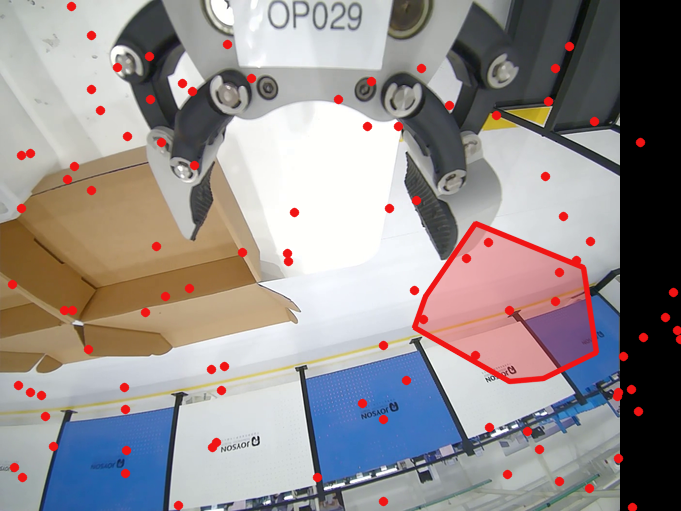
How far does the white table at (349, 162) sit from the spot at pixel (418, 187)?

22.8 centimeters.

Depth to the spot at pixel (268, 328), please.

192.8 centimeters.

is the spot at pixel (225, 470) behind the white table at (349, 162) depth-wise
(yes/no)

Yes.

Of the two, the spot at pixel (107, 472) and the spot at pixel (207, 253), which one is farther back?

The spot at pixel (107, 472).

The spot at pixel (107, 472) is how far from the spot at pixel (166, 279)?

344.1 centimeters.

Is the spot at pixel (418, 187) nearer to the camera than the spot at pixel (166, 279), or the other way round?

The spot at pixel (418, 187).

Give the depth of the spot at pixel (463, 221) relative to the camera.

9.1 centimeters.

